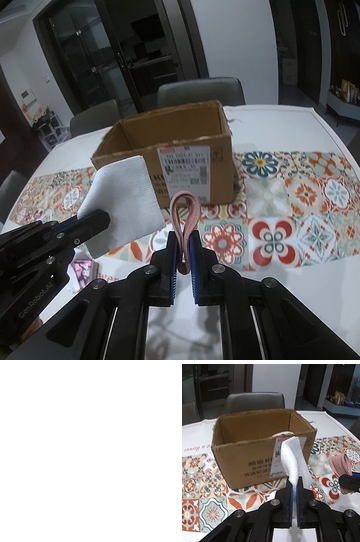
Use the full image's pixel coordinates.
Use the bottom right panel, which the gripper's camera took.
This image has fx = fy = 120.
Q1. From the camera, how far is the folded white waffle-weave cloth at (293,458)? Answer in a sentence.
A1. The folded white waffle-weave cloth at (293,458) sits about 0.13 m away.

Q2. How far into the scene is pixel (226,385), counting from the camera? Tell me briefly.
A2. 2.62 m or so.

Q3. The open cardboard box at (265,442) from pixel (302,467), distance? Tell me briefly.
A3. Just about 0.11 m.

Q4. Estimate the real-world distance between pixel (218,370) and the folded white waffle-weave cloth at (293,458). Answer in a sentence.
A4. That's roughly 3.70 m.

Q5. How far away from the viewer does the open cardboard box at (265,442) sit? Tell me briefly.
A5. Maybe 0.22 m.

Q6. How far do you reckon pixel (277,377) is from pixel (338,501)? Tell me briefly.
A6. approx 1.39 m

